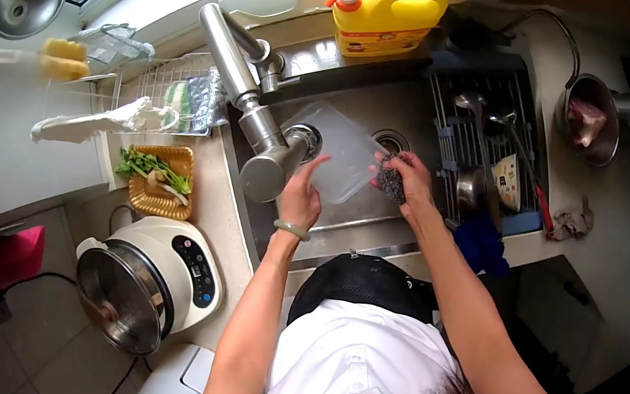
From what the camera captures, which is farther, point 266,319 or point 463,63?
point 463,63

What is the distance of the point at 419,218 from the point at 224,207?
14.69 inches

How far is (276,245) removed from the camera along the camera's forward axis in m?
0.461

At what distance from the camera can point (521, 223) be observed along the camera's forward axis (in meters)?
0.511

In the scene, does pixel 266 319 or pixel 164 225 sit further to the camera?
pixel 164 225

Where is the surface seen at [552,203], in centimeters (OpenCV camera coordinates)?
(52.9, -0.7, 49.4)

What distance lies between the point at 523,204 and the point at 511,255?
127 millimetres

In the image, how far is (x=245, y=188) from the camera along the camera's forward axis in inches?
6.64

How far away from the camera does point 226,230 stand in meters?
0.578

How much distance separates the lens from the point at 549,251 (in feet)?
1.687

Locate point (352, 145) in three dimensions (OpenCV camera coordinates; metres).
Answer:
(0.071, -0.098, 0.547)

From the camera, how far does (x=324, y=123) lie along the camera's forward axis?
0.584 m

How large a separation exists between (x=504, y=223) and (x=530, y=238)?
0.090 m

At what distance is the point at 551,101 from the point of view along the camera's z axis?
46.5cm

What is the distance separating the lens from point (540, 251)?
0.517 m

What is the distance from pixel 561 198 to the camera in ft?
1.586

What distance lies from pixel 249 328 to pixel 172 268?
0.239 metres

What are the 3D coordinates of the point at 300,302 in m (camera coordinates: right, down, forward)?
(-0.024, 0.170, 0.452)

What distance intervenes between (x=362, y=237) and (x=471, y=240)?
31.9cm

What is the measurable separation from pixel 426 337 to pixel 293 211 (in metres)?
0.289
